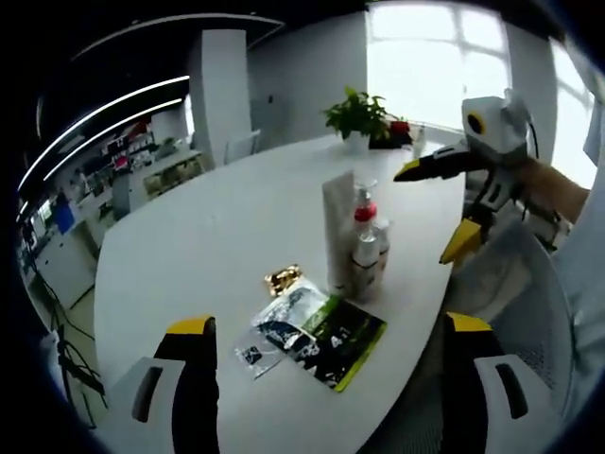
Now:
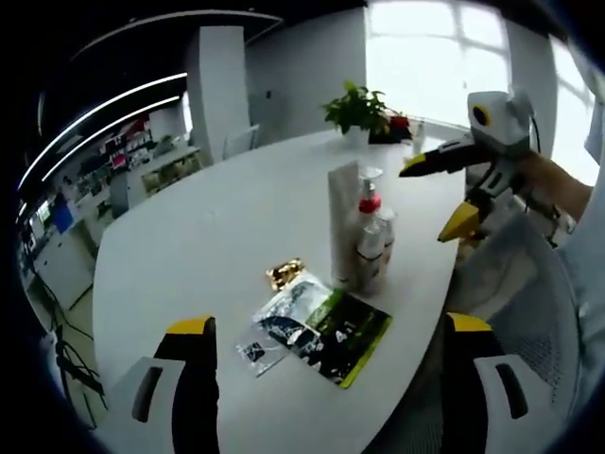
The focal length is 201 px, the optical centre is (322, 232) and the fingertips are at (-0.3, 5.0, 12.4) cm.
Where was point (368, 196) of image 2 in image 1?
[363, 204]
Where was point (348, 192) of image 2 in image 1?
[343, 203]
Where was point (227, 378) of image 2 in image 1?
[226, 379]
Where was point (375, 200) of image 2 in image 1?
[371, 209]
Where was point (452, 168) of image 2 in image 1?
[446, 174]
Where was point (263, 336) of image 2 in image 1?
[260, 340]
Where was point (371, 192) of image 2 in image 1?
[367, 200]
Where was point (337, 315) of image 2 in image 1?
[332, 321]
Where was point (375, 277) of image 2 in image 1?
[371, 285]
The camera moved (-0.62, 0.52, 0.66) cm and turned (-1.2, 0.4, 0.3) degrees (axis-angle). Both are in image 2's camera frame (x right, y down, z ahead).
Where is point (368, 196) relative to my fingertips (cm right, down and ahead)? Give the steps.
Match in image 1: (363, 204)
Lens distortion: small
With the camera's turn undone = (363, 204) rotated by (1.2, -0.4, -0.3) degrees = (362, 200)
Parallax in x = 362 - 368 = -6 px, too small to triangulate
Estimated depth ≈ 24.0 cm
Right of the camera ≈ 5.7 cm
Down from the camera ≈ -4.5 cm
Offset = (right, down, depth) - fingertips = (5.7, -4.5, 24.0) - (-0.3, 5.0, 12.4) = (6.0, -9.5, 11.6) cm
Between the fingers? no
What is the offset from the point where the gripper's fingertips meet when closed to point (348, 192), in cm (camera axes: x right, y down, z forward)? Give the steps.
Match in image 1: (343, 203)
Lens distortion: small
With the camera's turn undone = (343, 203) rotated by (1.2, -0.4, -0.3) degrees = (341, 199)
Parallax in x = 341 - 348 = -7 px, too small to triangulate
Estimated depth ≈ 20.2 cm
Right of the camera = (x - centre x) × depth / focal length = (348 - 322) × 20.2 / 201 = 2.6 cm
Down from the camera = (y - centre y) × depth / focal length = (192 - 232) × 20.2 / 201 = -4.0 cm
Offset = (right, down, depth) - fingertips = (2.6, -4.0, 20.2) - (-0.3, 5.0, 12.4) = (2.9, -9.0, 7.8) cm
Between the fingers? no
